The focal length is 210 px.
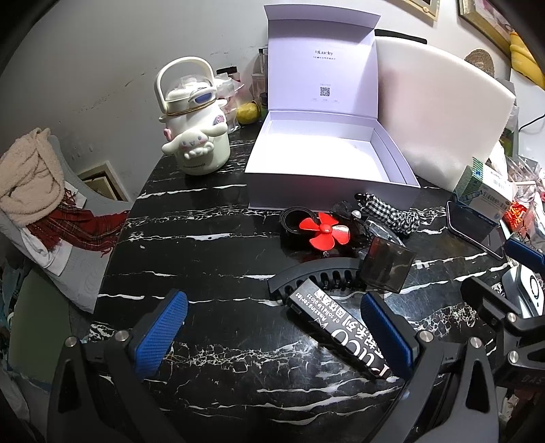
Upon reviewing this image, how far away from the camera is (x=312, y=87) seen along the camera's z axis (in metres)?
0.333

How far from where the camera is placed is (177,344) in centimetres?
16.8

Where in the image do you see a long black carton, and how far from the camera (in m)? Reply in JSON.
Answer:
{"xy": [337, 327], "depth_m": 0.148}

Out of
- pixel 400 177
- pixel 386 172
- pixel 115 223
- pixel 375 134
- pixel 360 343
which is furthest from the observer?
pixel 115 223

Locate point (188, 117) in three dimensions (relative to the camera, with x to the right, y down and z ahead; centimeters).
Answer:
(-11.4, -15.7, 24.2)

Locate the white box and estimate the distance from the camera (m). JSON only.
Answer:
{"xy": [327, 184], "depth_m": 0.228}

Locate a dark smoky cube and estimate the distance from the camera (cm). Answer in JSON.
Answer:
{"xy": [386, 269], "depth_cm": 16.5}

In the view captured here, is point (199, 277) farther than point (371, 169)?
No

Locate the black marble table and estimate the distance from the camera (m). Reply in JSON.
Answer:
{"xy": [211, 259], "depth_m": 0.229}

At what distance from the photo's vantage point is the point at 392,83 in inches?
10.47

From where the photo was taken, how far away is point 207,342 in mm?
170

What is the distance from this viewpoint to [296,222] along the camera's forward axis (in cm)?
23.4

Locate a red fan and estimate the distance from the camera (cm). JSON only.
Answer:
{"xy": [325, 232], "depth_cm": 20.5}

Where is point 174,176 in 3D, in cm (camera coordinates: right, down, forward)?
(-17.4, -9.8, 34.0)

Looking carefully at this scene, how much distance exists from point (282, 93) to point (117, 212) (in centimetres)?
74.9

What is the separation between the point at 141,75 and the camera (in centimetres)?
42.2

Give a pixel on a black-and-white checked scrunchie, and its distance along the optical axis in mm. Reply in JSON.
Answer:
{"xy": [391, 213], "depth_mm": 210}

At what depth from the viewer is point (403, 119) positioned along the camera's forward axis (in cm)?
28.3

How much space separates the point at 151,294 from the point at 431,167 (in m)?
0.470

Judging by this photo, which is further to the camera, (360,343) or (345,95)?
(345,95)

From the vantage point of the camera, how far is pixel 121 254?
23.8 cm

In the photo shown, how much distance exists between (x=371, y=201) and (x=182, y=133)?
25.4 cm

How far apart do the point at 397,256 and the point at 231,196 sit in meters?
0.226
